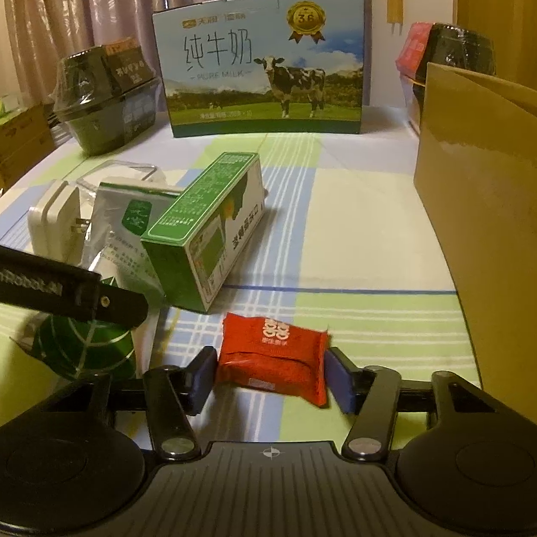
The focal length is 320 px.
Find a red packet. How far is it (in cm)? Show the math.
Pixel: (268, 355)
Edges: (267, 390), (284, 322)
Size in the image = sqrt((284 - 267)^2 + (390 - 322)^2) = 70 px
Physical size ≈ 3.6 cm
Depth = focal length * physical size / size in the image = 320 * 3.6 / 70 = 16.5 cm
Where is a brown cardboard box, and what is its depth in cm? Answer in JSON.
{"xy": [514, 181], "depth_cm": 11.3}
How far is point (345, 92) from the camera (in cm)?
35.7
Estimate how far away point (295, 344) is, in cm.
15.8
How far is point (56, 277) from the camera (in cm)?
10.1
